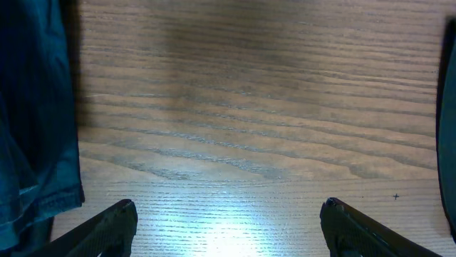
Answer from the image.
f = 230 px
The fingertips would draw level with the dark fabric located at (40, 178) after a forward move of 6 cm.
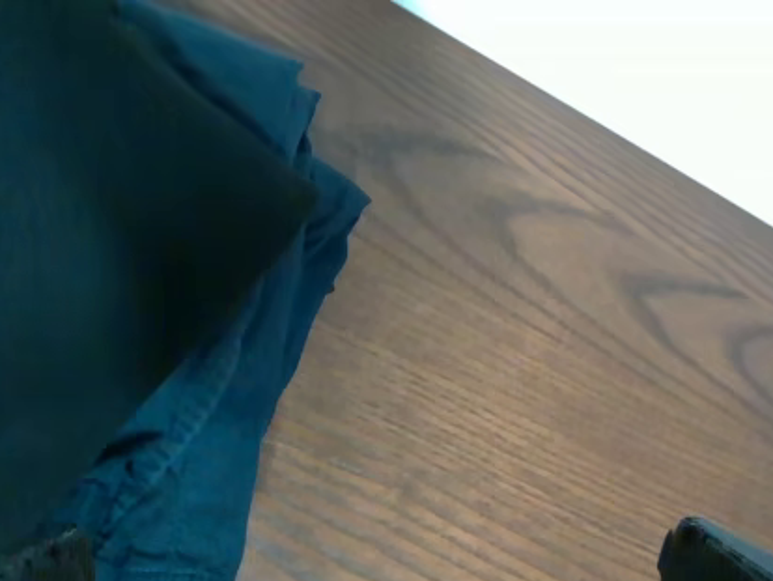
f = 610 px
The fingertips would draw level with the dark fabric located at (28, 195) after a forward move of 11 cm.
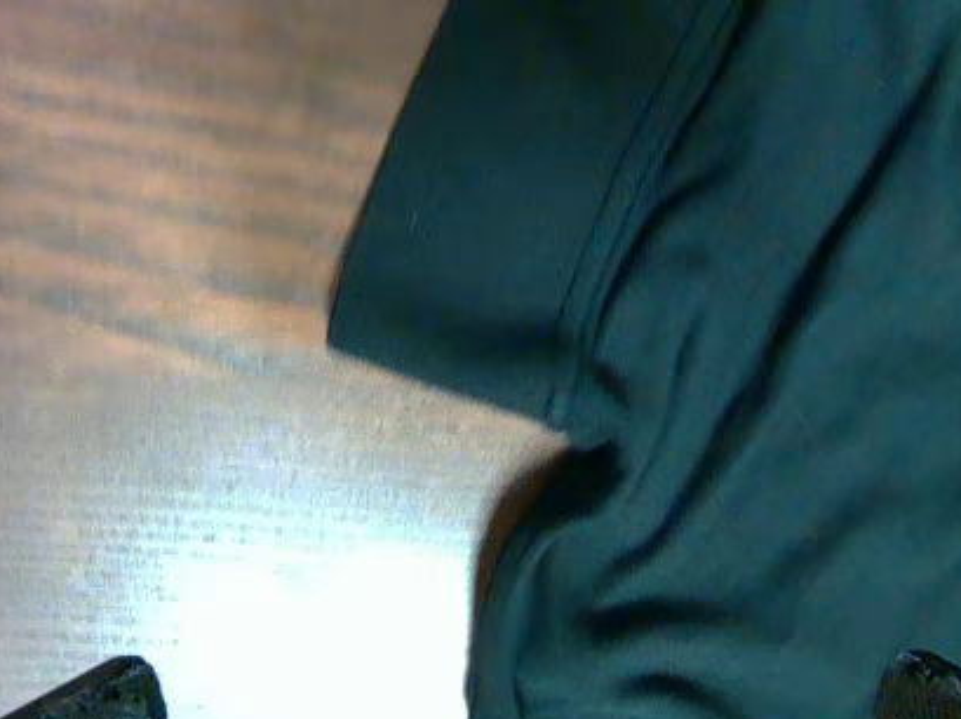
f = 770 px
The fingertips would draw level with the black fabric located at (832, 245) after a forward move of 16 cm.
